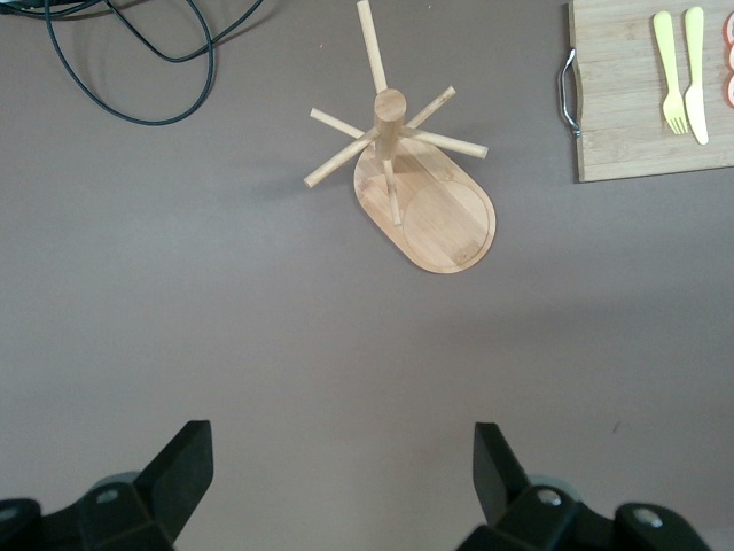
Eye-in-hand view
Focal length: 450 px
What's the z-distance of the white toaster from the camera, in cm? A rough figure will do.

No white toaster in this image

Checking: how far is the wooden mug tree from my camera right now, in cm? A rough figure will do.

61

